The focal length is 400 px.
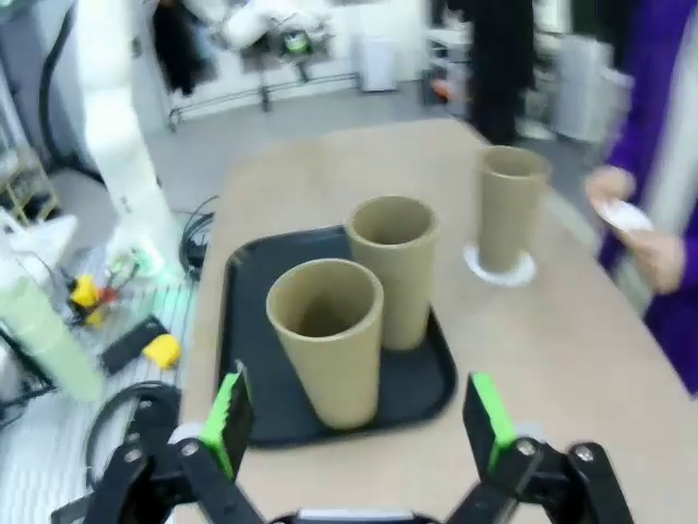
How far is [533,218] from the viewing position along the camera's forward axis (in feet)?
1.51

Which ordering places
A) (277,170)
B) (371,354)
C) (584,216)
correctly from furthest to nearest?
(584,216)
(277,170)
(371,354)

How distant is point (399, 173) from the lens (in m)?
0.75

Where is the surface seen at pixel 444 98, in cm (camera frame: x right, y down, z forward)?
(80.6, -150.1, 309.0)

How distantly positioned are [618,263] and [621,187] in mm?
153

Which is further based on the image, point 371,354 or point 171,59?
point 171,59

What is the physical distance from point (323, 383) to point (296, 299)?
0.242 ft

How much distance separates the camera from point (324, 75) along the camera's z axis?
3679 millimetres

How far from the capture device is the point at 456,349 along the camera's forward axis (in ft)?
1.44

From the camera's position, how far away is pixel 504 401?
1.253ft

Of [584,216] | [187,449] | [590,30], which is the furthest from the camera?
[590,30]

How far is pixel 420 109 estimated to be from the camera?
3173mm

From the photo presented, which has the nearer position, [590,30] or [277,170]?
[277,170]

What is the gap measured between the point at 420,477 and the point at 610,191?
1.711ft

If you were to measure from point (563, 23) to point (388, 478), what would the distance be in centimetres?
310.2

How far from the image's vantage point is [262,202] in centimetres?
71.6

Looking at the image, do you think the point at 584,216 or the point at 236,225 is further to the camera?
the point at 584,216

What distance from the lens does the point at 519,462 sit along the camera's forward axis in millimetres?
84

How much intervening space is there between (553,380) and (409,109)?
3187mm

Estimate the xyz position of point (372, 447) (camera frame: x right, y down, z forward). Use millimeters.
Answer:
(22, 171, 363)

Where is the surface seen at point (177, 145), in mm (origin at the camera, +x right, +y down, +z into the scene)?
(-1549, -1141, 3156)

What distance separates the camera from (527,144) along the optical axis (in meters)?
2.66

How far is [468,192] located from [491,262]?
0.21 meters
